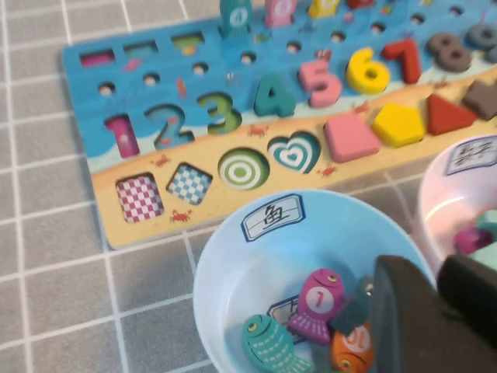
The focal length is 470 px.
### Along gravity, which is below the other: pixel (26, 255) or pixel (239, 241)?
pixel (26, 255)

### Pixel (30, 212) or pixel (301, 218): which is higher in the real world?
pixel (301, 218)

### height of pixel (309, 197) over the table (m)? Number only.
0.041

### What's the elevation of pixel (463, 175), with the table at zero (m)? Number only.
0.018

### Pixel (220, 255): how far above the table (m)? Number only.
0.031

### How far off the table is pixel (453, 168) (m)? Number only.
0.027

